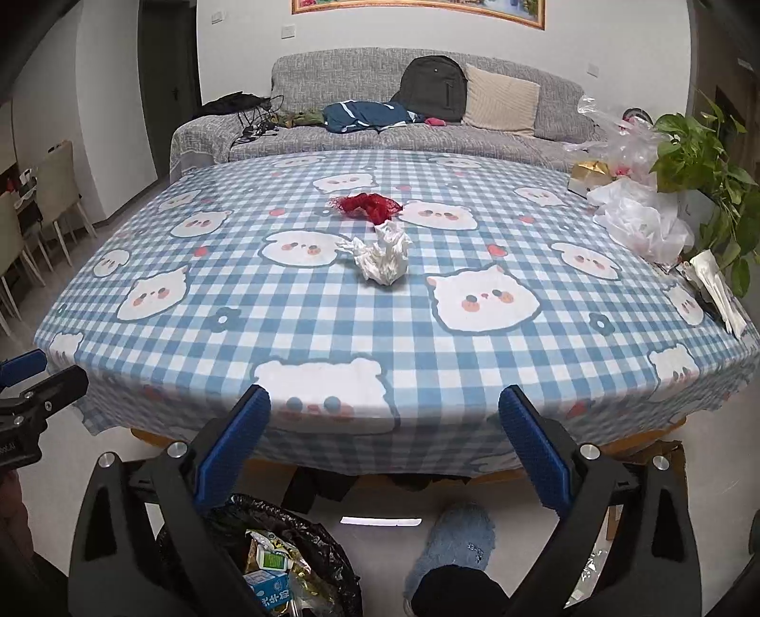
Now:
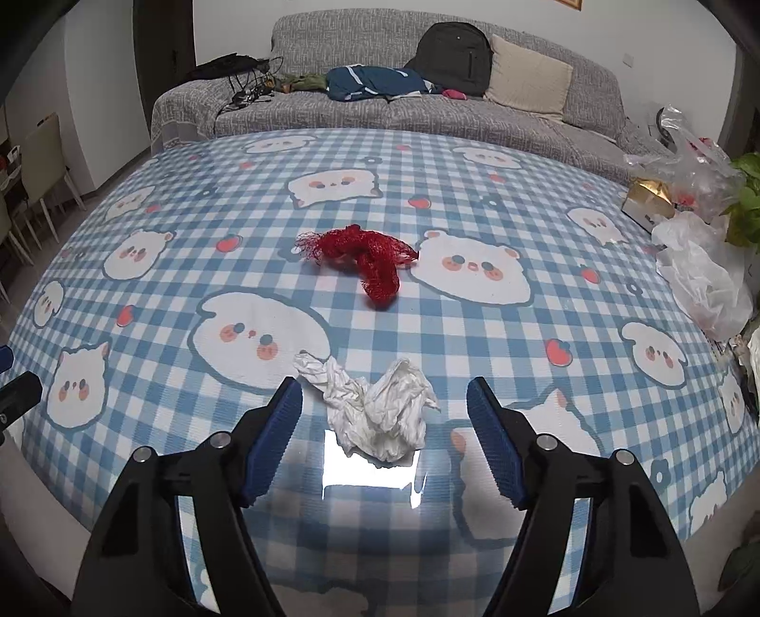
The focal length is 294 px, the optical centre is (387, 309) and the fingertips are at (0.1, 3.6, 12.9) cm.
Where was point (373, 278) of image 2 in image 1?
[375, 215]
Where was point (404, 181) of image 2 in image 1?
[393, 178]
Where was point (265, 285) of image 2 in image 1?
[308, 227]
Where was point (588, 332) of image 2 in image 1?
[521, 243]
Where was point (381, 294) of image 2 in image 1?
[381, 222]
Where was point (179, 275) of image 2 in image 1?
[243, 228]
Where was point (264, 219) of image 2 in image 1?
[300, 199]
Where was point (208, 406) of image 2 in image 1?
[275, 277]
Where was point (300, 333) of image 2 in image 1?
[334, 242]
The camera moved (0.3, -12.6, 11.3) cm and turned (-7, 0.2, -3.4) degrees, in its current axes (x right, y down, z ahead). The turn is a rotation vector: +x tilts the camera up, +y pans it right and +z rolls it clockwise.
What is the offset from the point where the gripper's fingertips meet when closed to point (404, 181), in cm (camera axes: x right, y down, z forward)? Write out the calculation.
Same point in image 1: (393, 178)
Lens distortion: too large to triangulate
Depth by eye ~ 31.5 cm
Right of the camera ~ 2.0 cm
Down from the camera ~ -14.7 cm
From the fingertips = (right, down, depth) - fingertips = (2.0, -14.7, 31.5) - (0.1, 3.6, 12.9) = (1.9, -18.3, 18.6) cm
Between the fingers? no
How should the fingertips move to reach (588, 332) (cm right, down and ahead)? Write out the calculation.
Same point in image 1: (521, 243)
Lens distortion: too large to triangulate
Depth by eye ~ 19.5 cm
Right of the camera ~ 16.1 cm
Down from the camera ~ 1.9 cm
From the fingertips = (right, down, depth) - fingertips = (16.1, 1.9, 19.5) - (0.1, 3.6, 12.9) = (16.0, -1.7, 6.6) cm
Between the fingers? no
